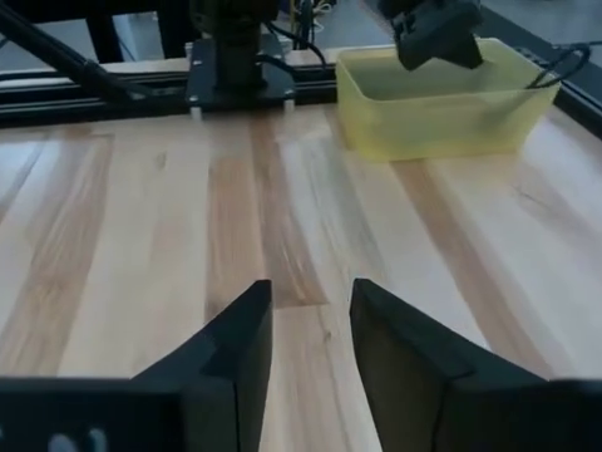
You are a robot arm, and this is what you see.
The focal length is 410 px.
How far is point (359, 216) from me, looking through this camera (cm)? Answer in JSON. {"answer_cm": 34.5}
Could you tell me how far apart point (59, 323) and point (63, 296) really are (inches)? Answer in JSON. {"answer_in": 0.9}
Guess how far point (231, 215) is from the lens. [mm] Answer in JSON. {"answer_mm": 344}
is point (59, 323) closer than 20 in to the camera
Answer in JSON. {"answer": true}
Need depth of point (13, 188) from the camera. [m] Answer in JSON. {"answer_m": 0.370}
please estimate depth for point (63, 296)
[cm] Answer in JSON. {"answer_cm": 27.6}
